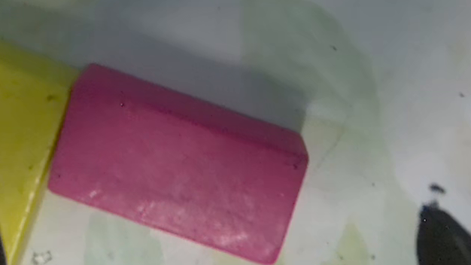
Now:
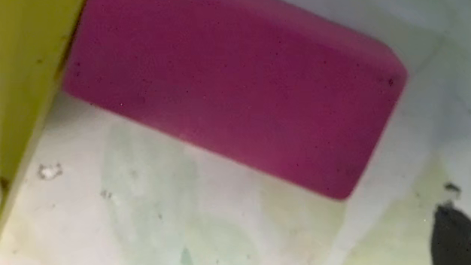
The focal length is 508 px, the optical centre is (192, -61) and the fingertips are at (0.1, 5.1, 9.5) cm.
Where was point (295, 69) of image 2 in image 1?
[225, 159]
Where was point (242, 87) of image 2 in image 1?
[186, 176]
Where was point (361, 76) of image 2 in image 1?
[277, 159]
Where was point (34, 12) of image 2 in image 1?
[26, 129]
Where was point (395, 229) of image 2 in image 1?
out of view
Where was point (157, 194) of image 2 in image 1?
out of view
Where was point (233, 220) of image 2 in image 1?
out of view
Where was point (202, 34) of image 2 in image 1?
[152, 136]
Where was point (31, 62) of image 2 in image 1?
[24, 168]
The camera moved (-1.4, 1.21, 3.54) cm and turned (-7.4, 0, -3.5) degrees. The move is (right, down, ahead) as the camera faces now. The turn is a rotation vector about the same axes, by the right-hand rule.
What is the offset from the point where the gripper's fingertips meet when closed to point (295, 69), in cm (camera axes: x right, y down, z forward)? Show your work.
Same point in image 1: (225, 159)
Lens distortion: small
Without the rotation = (225, 159) rotated by (7.4, 0, 3.5) degrees = (213, 86)
Parallax in x = 213 - 295 = -82 px
Pixels from centre = 213 - 192 = 21 px
Depth = (focal length * move right - pixels from centre * move ahead) / parallax = (508 * (-1.4) - 21 * 3.54) / (-82) = (-711.2 - 74.34) / (-82) = -785.54 / (-82) = 9.6 cm
Right of the camera ≈ 1.9 cm
Down from the camera ≈ 2.3 cm
Offset = (right, down, depth) - fingertips = (1.9, 2.3, 9.6) - (0.1, 5.1, 9.5) = (1.8, -2.8, 0.1) cm
Between the fingers? no
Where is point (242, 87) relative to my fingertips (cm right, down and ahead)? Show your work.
Same point in image 1: (186, 176)
Lens distortion: small
Without the rotation = (186, 176) rotated by (7.4, 0, 3.5) degrees = (174, 100)
Parallax in x = 174 - 242 = -68 px
Pixels from centre = 174 - 192 = -18 px
Depth = (focal length * move right - pixels from centre * move ahead) / parallax = (508 * (-1.4) - (-18) * 3.54) / (-68) = (-711.2 - (-63.72)) / (-68) = -647.48 / (-68) = 9.5 cm
Right of the camera ≈ 0.9 cm
Down from the camera ≈ 2.6 cm
Offset = (right, down, depth) - fingertips = (0.9, 2.6, 9.5) - (0.1, 5.1, 9.5) = (0.8, -2.5, 0.0) cm
Between the fingers? no
